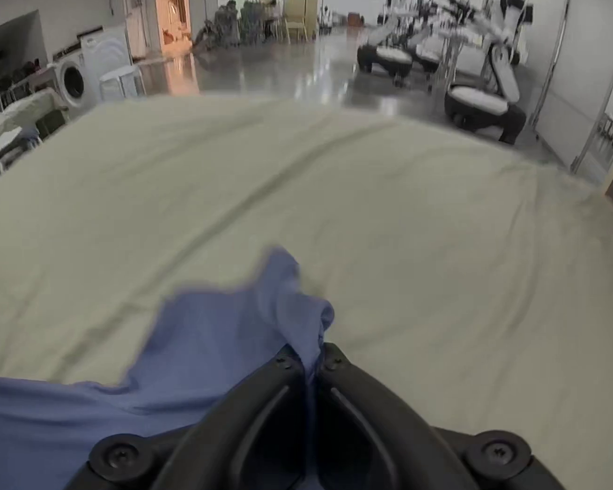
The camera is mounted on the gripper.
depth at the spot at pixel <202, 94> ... 71.0 centimetres
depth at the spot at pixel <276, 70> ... 311.4 centimetres
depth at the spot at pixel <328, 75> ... 295.5 centimetres
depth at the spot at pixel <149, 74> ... 354.6 centimetres
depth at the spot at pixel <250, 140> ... 48.7 centimetres
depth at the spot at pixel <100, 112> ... 70.8 centimetres
